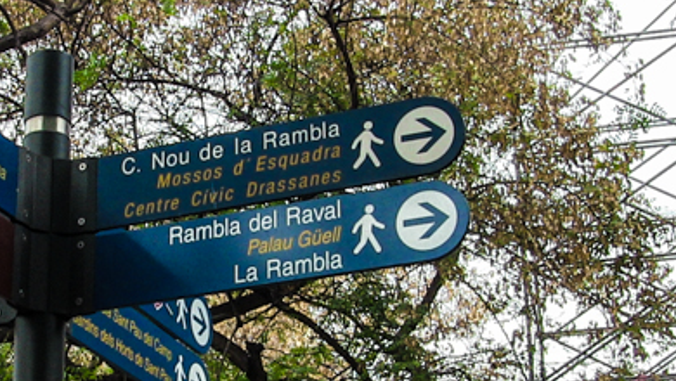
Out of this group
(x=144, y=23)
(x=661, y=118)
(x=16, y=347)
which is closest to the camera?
(x=16, y=347)

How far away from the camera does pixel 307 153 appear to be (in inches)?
163

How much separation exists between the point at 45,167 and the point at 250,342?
7.84 meters

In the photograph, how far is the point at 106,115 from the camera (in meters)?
11.2

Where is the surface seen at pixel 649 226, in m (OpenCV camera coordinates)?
(2.78, 0.33, 12.33)

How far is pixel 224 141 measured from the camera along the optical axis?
422 centimetres

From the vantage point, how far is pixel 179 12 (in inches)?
455

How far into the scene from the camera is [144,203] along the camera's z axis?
4.13 metres

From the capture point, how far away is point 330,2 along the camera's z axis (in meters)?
10.7

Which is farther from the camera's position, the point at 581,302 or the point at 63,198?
the point at 581,302

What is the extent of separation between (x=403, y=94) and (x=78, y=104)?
275 centimetres

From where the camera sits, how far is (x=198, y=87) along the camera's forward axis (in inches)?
446

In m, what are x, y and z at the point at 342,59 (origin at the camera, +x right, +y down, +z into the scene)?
(0.03, -1.09, 11.26)

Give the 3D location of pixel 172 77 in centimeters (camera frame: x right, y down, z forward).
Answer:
(-142, -97, 1141)

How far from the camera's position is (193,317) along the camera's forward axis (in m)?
4.73

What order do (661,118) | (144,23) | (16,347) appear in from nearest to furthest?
(16,347) < (144,23) < (661,118)

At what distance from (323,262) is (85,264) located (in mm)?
728

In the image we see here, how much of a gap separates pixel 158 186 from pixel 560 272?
7898 millimetres

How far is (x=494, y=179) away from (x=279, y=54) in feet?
7.18

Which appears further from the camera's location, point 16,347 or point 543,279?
point 543,279

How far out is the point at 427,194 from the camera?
387cm

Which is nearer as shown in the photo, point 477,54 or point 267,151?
point 267,151

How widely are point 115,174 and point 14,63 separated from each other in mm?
6935
